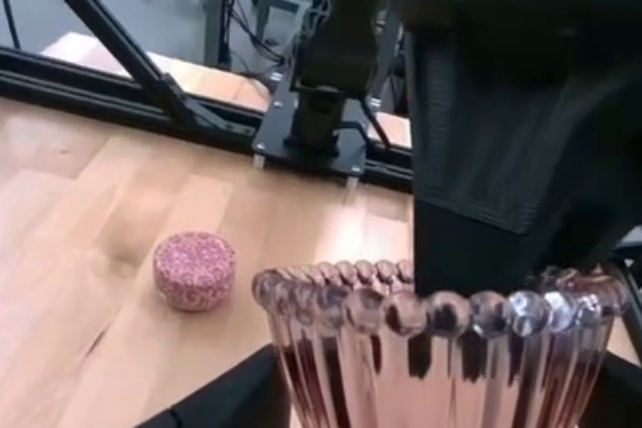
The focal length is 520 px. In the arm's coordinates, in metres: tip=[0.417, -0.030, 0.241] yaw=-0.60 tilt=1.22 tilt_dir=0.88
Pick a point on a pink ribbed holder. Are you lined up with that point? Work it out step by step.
Pink ribbed holder: at (438, 393)
Spot straight below the gripper: below the image
Gap right in the image: about -0.009 m
Gap up in the image: about -0.023 m (as if seen from straight overhead; perspective puts the point's pixel above the landing spot)
Image right, in the arm's axes = (cos(yaw), sin(yaw)) = (cos(-0.60), sin(-0.60)) = (0.825, -0.565)
Image up, in the arm's axes = (-sin(yaw), cos(yaw)) = (0.565, 0.825)
Move = gap right * image right + gap up * image up = -0.009 * (0.825, -0.565) + (-0.023) * (0.565, 0.825) = (-0.020, -0.014) m
Goal = tip + move = (0.417, -0.030) + (-0.020, -0.014) = (0.397, -0.044) m
Length of the move = sqrt((-0.020)^2 + (-0.014)^2) = 0.024 m
Lined up (within 0.02 m)? 0.024 >= 0.02, so no
